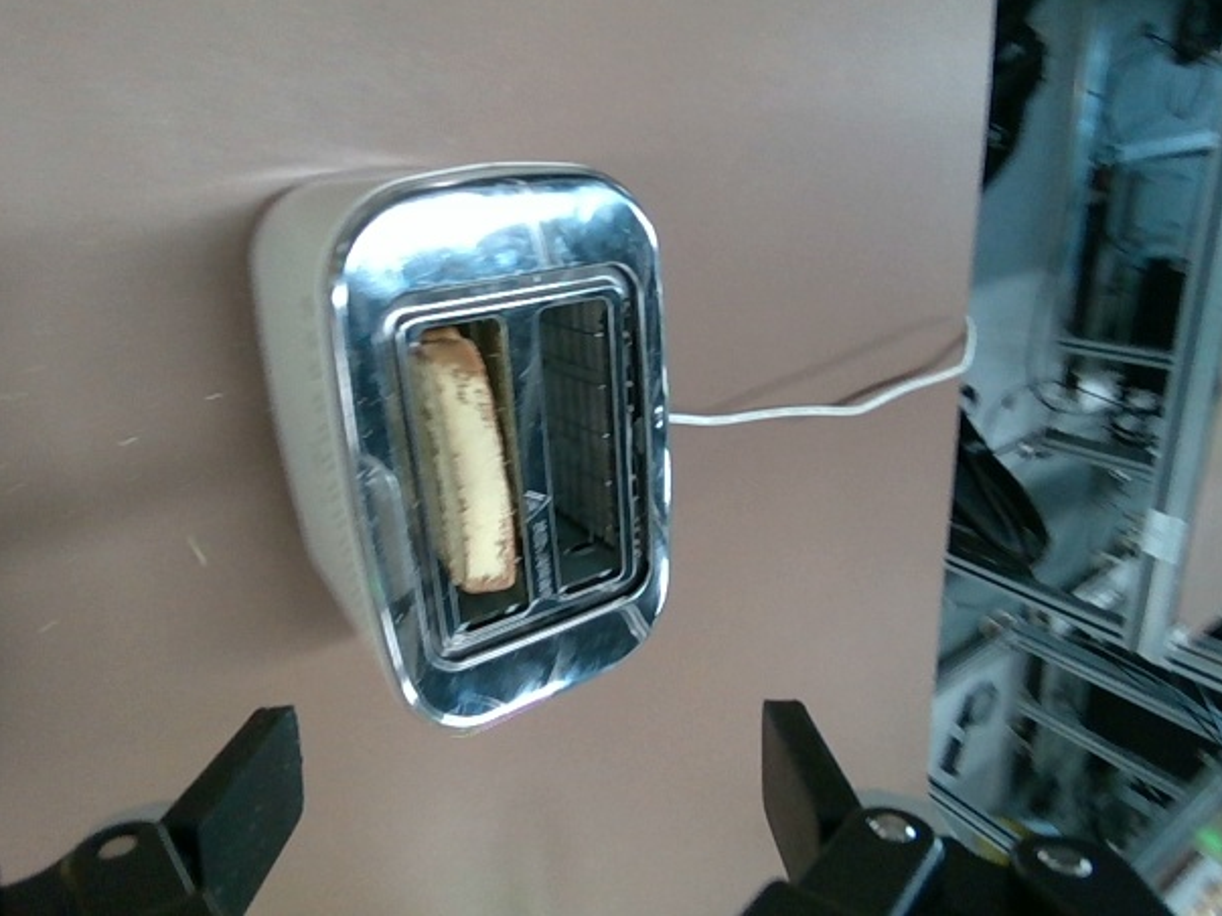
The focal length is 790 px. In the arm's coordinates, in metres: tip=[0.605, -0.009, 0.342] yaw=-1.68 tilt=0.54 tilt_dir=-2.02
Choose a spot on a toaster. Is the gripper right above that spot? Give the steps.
Toaster: pixel (519, 262)
Spot straight below the gripper: (323, 462)
Error right in the picture ≈ 0.077 m
Error up in the picture ≈ 0.081 m
Picture right, in the arm's axes = (cos(yaw), sin(yaw)) = (cos(-1.68), sin(-1.68)) = (-0.109, -0.994)
Picture up, in the arm's axes = (-sin(yaw), cos(yaw)) = (0.994, -0.109)
Move = error right × picture right + error up × picture up = 0.077 × (-0.109, -0.994) + 0.081 × (0.994, -0.109) = (0.072, -0.085) m
Goal = tip + move = (0.605, -0.009) + (0.072, -0.085) = (0.677, -0.094) m
Distance to move = √(0.072² + (-0.085)²) = 0.111 m
Lined up (within 0.02 m)? 0.111 ≥ 0.02, so no
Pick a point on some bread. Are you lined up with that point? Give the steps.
Bread: pixel (454, 398)
Spot straight below the gripper: (323, 462)
Error right in the picture ≈ 0.043 m
Error up in the picture ≈ 0.032 m
Picture right, in the arm's axes = (cos(yaw), sin(yaw)) = (cos(-1.68), sin(-1.68)) = (-0.109, -0.994)
Picture up, in the arm's axes = (-sin(yaw), cos(yaw)) = (0.994, -0.109)
Move = error right × picture right + error up × picture up = 0.043 × (-0.109, -0.994) + 0.032 × (0.994, -0.109) = (0.027, -0.046) m
Goal = tip + move = (0.605, -0.009) + (0.027, -0.046) = (0.632, -0.055) m
Distance to move = √(0.027² + (-0.046)²) = 0.053 m
Lined up (within 0.02 m)? 0.053 ≥ 0.02, so no
